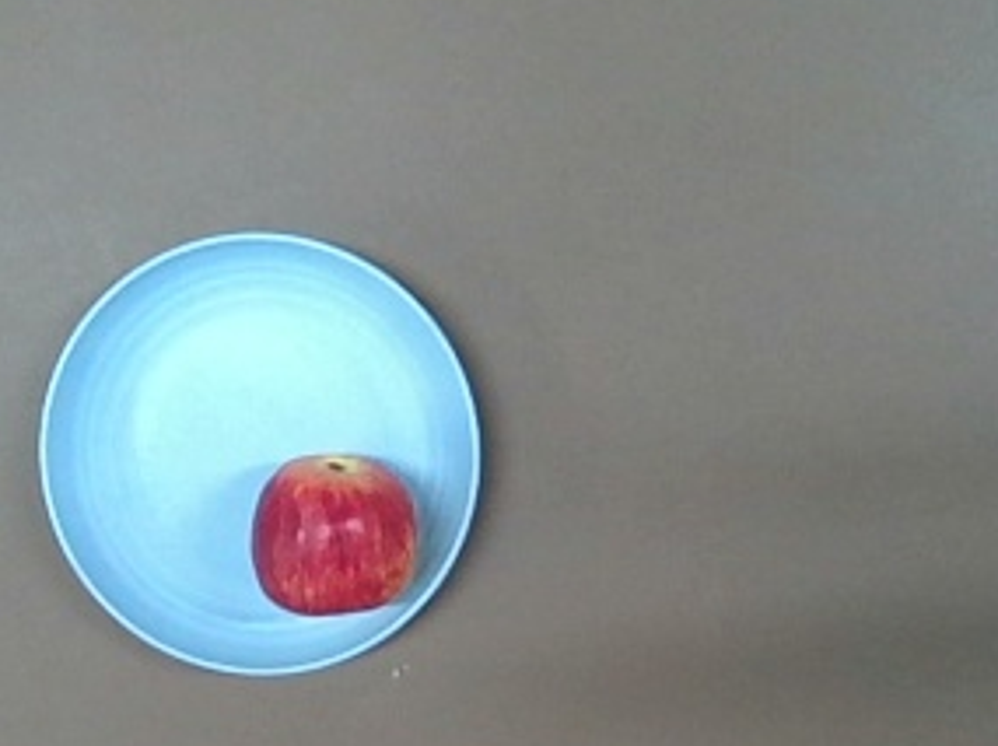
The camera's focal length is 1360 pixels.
Judging by the image, how wide do you think the apple is? Measure in inches. Don't use digits.
Answer: three inches
Judging by the image, how wide do you think the blue plate is? Measure in inches. Don't use digits.
Answer: eight inches
how far away is the blue plate at (180, 422) from the apple at (334, 537)
Measure in inches. Don't use digits.
Answer: four inches
Can you tell how far the blue plate is from the camera? Measure in inches. Don't use digits.
Answer: twenty-five inches
